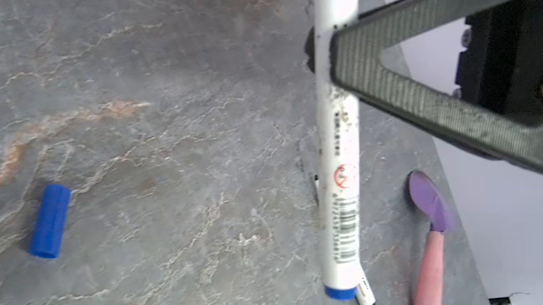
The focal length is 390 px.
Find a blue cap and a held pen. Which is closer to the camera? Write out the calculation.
Blue cap: at (50, 222), depth ≈ 19.5 cm
Held pen: at (335, 125), depth ≈ 13.3 cm
Compare the depths: 13.3 < 19.5
Closer: held pen
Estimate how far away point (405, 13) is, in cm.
11.7
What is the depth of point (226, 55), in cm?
33.3
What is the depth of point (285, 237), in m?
0.32
